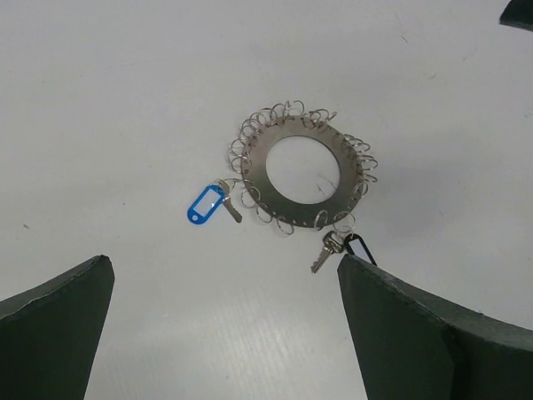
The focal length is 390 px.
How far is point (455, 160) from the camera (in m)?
0.468
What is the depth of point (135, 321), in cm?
35.3
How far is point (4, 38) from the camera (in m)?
0.456
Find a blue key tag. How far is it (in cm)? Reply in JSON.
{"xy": [209, 200], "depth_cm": 40.8}
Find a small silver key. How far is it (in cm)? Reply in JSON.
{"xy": [333, 246], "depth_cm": 40.5}
